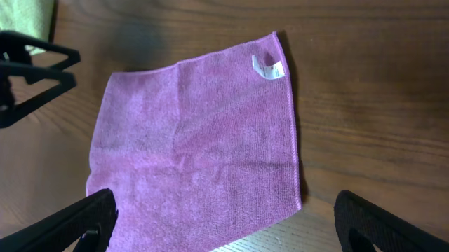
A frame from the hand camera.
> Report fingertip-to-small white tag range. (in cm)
17.3 cm
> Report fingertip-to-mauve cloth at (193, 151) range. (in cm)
16.9 cm
